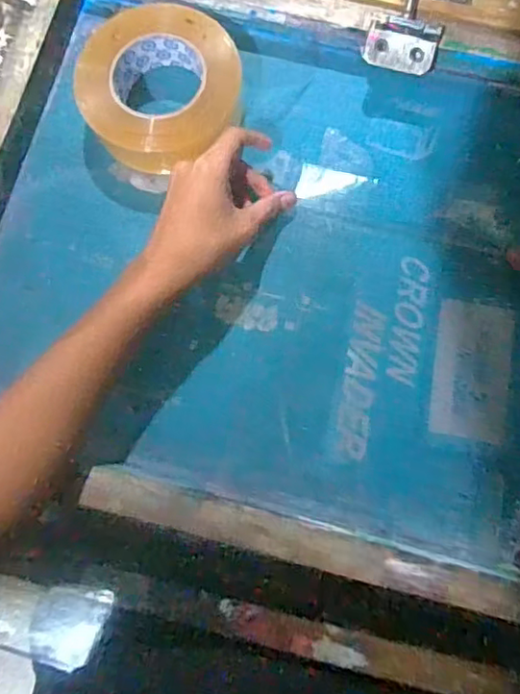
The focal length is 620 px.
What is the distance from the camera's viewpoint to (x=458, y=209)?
1.693 feet

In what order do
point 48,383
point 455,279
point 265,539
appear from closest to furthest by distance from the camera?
point 48,383
point 265,539
point 455,279

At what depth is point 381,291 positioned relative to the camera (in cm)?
51.4

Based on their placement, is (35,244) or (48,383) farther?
(35,244)

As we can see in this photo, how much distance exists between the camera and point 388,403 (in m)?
0.506

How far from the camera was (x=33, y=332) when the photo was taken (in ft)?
1.746

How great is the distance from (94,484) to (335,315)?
22.2cm

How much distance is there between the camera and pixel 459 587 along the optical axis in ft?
1.504

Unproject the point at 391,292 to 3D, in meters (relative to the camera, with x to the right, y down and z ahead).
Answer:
(0.111, -0.047, 0.513)

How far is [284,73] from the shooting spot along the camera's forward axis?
0.534 meters

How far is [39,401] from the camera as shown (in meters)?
0.417

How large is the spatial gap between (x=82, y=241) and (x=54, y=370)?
166mm

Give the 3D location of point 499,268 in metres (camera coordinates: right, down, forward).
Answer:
(0.204, -0.068, 0.512)

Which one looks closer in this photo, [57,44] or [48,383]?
[48,383]

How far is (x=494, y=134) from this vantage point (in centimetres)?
50.5

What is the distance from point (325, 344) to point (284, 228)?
0.103 metres

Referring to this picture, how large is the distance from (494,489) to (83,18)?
53.8cm

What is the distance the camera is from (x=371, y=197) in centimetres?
52.0

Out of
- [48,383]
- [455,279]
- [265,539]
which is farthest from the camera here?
[455,279]

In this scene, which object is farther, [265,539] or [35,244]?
[35,244]

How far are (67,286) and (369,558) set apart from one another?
0.322m

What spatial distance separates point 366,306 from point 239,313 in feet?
0.348

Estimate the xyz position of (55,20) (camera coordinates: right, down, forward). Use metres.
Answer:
(-0.184, -0.292, 0.517)
